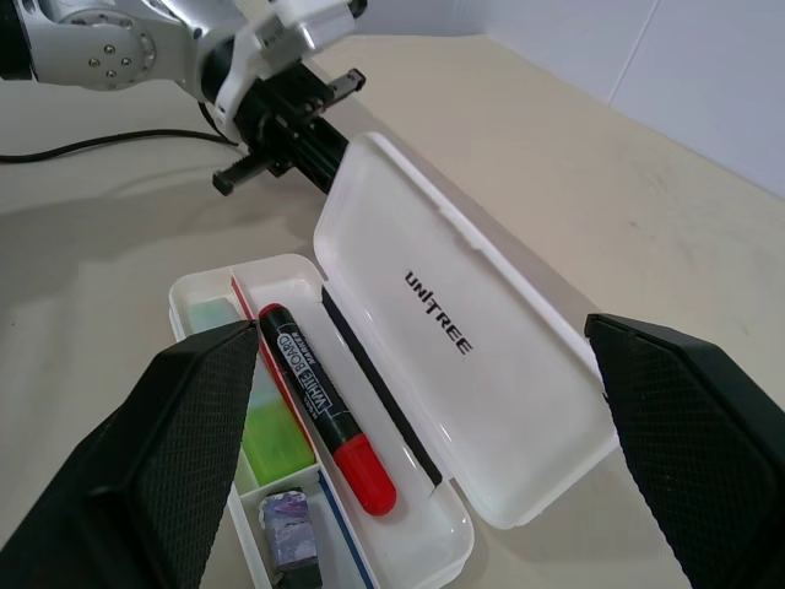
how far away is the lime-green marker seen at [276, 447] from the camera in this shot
~20.1 cm

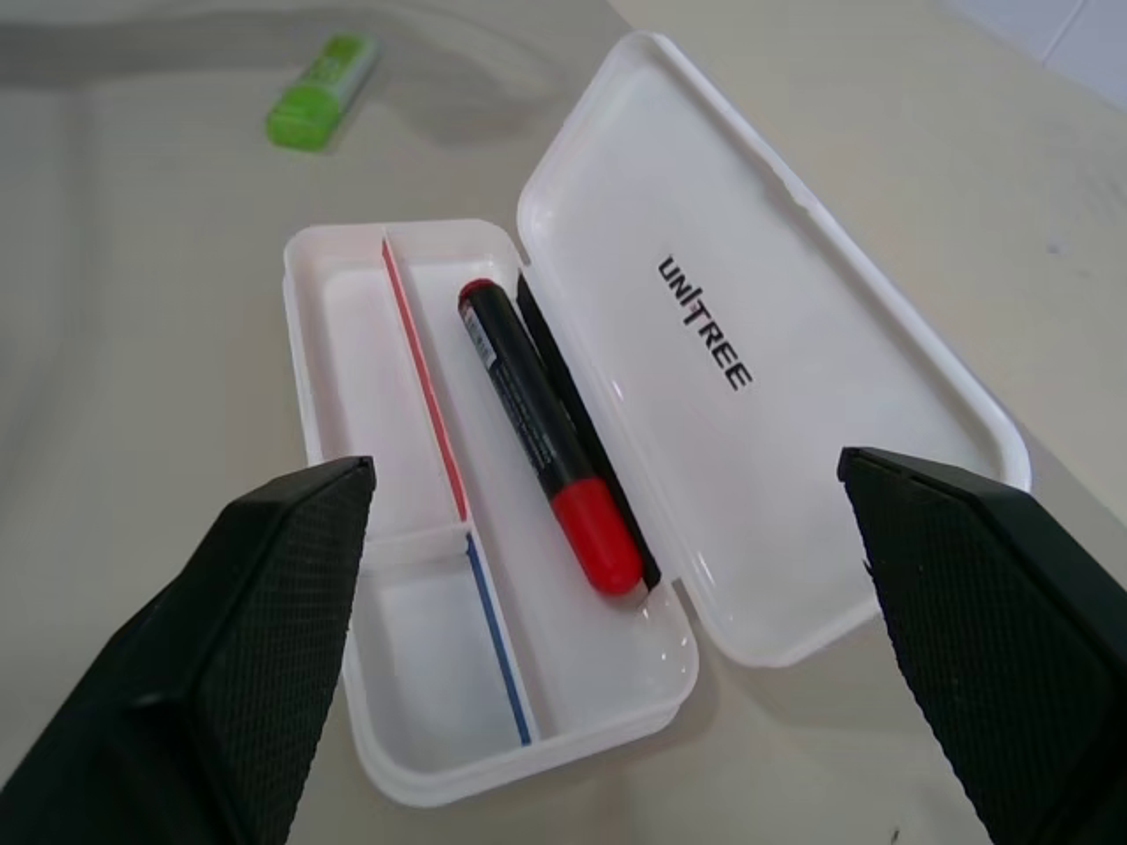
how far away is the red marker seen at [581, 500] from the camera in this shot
~19.7 cm

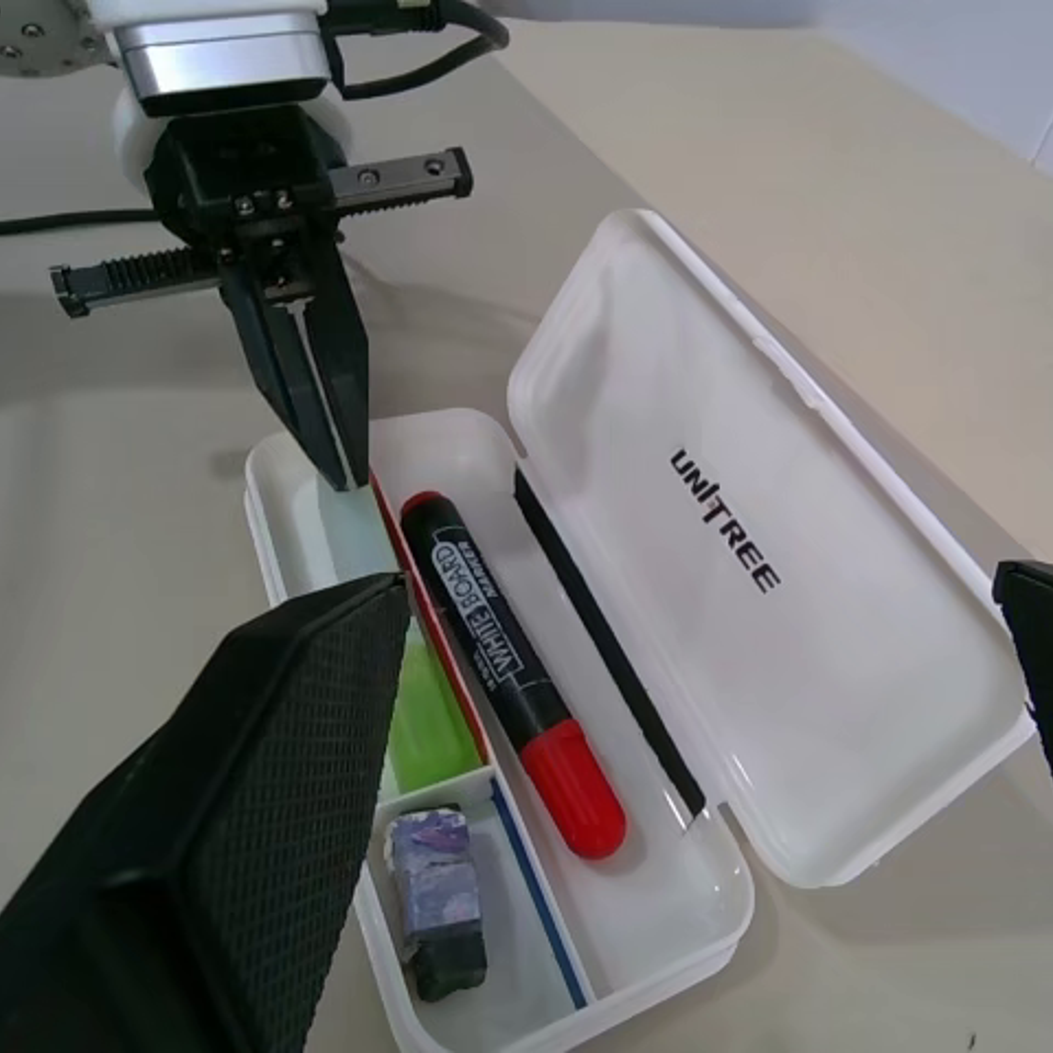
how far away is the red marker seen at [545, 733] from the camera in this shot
~21.8 cm

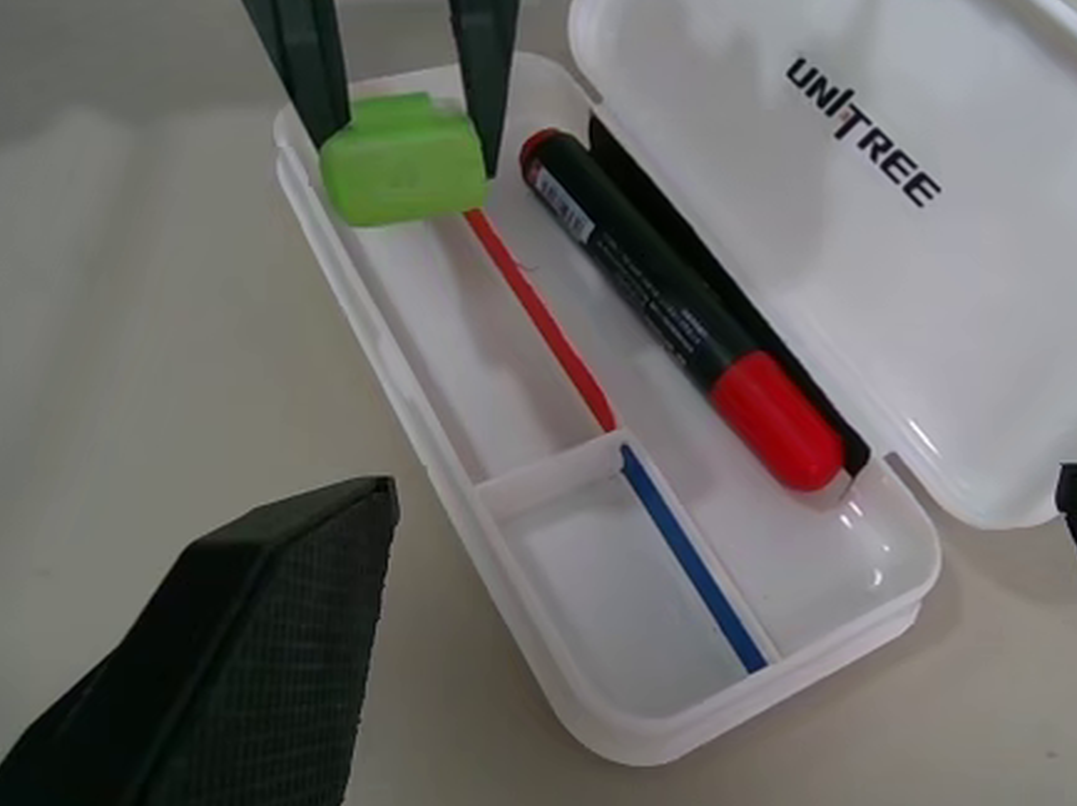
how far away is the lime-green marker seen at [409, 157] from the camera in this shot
~17.5 cm

